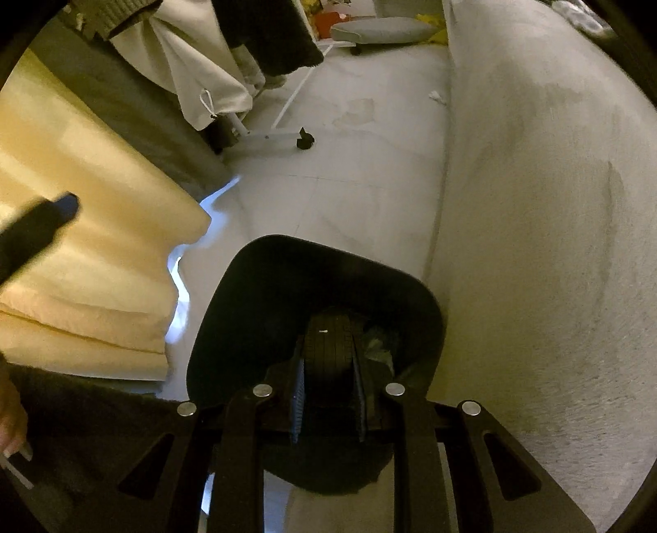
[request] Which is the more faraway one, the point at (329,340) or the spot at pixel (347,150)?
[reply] The spot at pixel (347,150)
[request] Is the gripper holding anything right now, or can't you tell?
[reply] Can't tell for sure; there's a dark shape between the jaws
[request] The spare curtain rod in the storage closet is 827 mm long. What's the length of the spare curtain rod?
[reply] The spare curtain rod is 827 mm long.
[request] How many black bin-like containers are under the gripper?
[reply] Just one
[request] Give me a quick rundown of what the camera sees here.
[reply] A black bin-like container sits below the gripper on a pale, glossy floor. Yellow fabric hangs on the left, with clothes and a caster-wheeled frame behind it. A large surface covered in light, plush-looking fabric fills the right side.
